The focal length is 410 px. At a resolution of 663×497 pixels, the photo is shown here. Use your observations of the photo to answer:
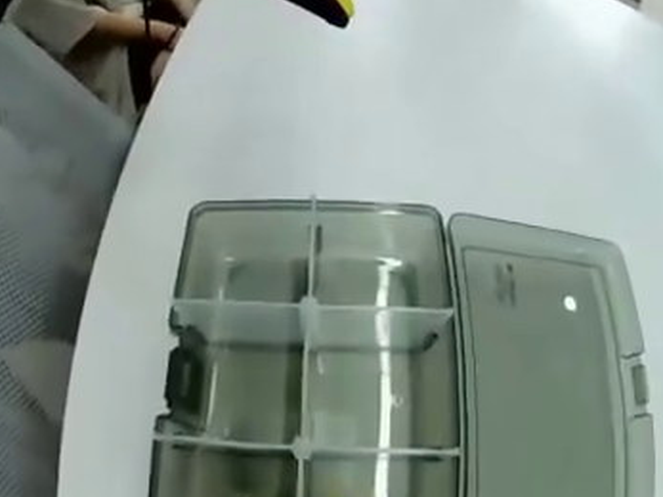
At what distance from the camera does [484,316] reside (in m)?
0.173

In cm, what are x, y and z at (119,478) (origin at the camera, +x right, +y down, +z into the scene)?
(-10.4, 10.9, 15.4)

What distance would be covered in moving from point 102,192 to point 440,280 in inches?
8.98

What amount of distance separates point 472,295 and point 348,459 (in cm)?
9.4

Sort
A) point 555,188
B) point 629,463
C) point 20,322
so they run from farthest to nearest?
point 555,188 → point 20,322 → point 629,463

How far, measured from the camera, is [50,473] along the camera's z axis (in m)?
0.161

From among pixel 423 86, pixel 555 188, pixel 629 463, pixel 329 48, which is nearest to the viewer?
pixel 629 463

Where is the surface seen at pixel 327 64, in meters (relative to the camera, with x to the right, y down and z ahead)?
(-0.001, -0.155, 0.313)

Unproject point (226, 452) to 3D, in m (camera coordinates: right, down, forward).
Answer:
(-0.048, 0.092, 0.163)

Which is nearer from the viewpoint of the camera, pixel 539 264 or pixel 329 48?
pixel 539 264

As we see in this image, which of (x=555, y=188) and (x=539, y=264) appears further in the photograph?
(x=555, y=188)

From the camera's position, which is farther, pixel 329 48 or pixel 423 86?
pixel 329 48

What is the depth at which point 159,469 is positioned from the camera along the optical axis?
0.398 ft

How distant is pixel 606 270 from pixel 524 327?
0.070m

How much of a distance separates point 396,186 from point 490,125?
0.340 ft

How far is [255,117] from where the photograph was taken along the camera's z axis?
10.90 inches

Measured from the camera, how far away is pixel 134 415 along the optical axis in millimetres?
171

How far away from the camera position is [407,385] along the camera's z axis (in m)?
0.182

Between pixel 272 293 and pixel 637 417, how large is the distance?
7.93 inches

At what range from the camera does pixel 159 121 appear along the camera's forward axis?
0.918 ft

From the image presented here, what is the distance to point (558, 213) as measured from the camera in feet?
0.790

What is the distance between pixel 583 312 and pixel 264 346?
6.48 inches

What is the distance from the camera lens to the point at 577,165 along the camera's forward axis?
0.267 meters
